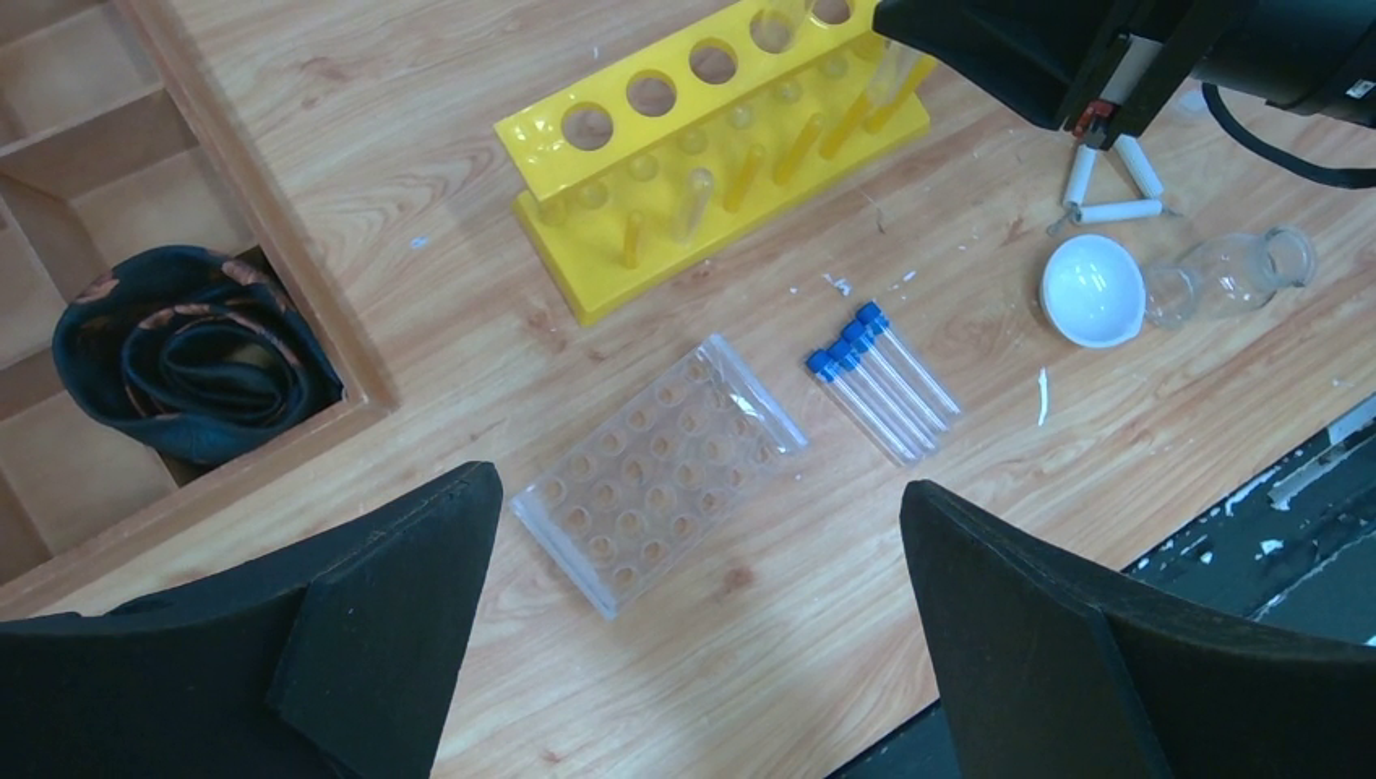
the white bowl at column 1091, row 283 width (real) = 61 mm.
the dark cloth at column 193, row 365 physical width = 88 mm.
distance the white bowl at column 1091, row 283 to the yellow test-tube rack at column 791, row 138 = 199 mm.
